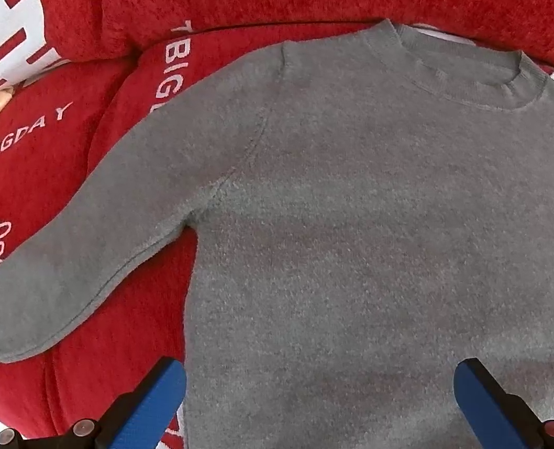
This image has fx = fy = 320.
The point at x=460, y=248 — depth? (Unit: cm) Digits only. 19.4
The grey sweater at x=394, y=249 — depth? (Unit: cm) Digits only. 20.1
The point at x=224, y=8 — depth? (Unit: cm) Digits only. 26.5
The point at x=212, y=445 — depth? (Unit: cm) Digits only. 18.7
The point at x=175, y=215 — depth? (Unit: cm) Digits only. 22.2
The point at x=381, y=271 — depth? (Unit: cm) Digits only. 19.8
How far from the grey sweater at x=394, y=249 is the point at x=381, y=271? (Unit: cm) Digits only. 1.7
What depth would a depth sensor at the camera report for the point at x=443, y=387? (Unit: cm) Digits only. 16.9
